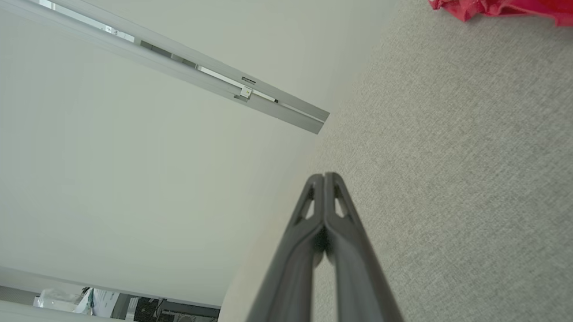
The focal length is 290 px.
What's the depth of the surface at (497,44) in this frame? Roughly is fine. Write numbers in words.
Seven inches

Is the surface at (386,156) nearer than 20 inches to the camera or not?
Yes

Who's closer to the camera, the surface at (28,139) or the surface at (461,98)?
The surface at (461,98)

Say the depth of the surface at (296,240). Roughly is fine. Write numbers in words.
Three inches

